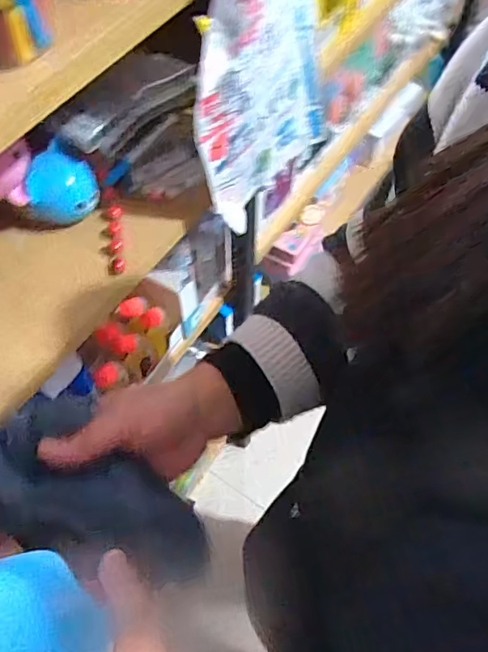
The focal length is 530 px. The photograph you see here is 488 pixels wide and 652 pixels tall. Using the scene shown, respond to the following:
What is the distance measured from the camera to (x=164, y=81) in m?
0.614

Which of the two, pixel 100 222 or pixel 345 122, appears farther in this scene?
pixel 345 122

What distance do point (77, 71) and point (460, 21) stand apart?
1.116 meters

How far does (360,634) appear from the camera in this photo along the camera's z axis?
33.2 cm

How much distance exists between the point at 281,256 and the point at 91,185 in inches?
20.37

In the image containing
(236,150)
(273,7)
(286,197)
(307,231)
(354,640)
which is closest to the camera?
(354,640)

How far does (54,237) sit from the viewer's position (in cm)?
60.1

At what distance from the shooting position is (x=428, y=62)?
122.2cm

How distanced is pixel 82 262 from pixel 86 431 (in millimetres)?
323

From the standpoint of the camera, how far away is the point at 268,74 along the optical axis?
1.801 feet

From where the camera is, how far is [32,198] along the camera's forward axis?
1.796 feet

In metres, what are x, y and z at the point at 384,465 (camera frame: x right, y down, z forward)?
(0.095, 0.095, 0.367)

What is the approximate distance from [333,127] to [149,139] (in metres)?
0.473

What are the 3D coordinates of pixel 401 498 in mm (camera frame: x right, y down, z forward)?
(104, 115, 360)

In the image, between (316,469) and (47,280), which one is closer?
(316,469)

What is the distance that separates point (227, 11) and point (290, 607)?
18.40 inches

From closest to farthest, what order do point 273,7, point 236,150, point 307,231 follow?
point 273,7 < point 236,150 < point 307,231

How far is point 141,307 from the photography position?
0.714 meters

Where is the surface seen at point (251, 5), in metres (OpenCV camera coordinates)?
(0.005, -0.262, 0.436)

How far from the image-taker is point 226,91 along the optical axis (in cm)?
49.6

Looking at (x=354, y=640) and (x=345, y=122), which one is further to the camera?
(x=345, y=122)

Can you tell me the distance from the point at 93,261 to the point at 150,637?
16.93 inches

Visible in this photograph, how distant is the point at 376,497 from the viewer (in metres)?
0.364
